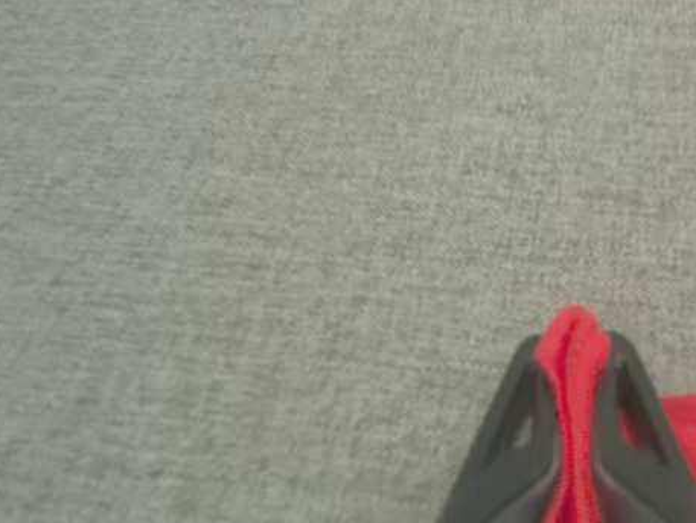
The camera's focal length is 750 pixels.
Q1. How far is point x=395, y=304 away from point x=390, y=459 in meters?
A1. 0.025

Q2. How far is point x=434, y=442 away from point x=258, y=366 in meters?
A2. 0.029

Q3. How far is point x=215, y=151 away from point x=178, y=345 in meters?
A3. 0.040

